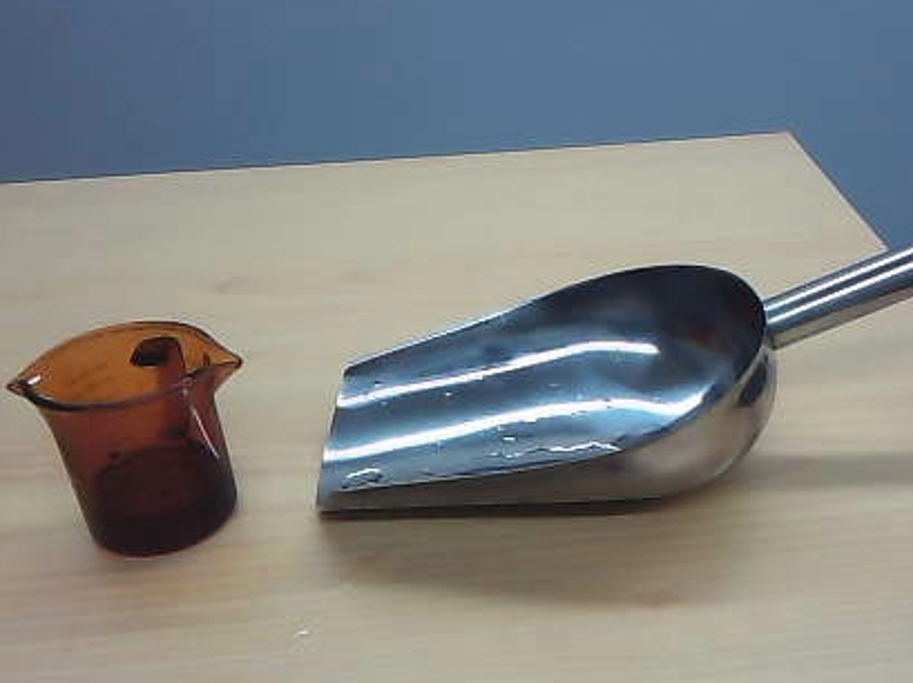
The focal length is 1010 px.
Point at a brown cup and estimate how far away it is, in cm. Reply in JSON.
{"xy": [135, 436], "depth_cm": 32.3}
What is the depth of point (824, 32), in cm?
166.3
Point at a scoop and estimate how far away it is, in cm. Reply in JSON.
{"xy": [570, 385], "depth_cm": 38.0}
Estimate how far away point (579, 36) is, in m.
1.62
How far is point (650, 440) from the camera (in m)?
0.32
